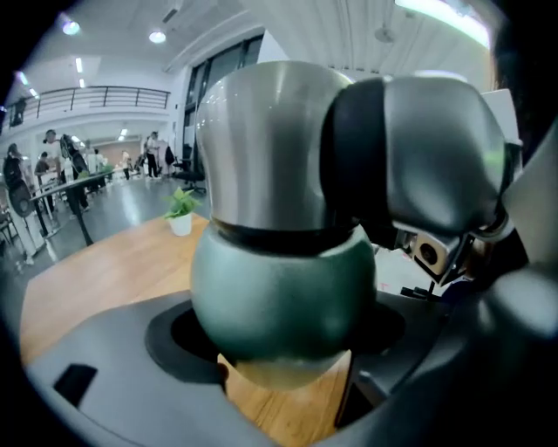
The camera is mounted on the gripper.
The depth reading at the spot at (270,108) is 3.6 cm.
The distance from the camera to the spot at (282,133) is 3.8 cm.
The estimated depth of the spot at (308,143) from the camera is 4.1 cm.
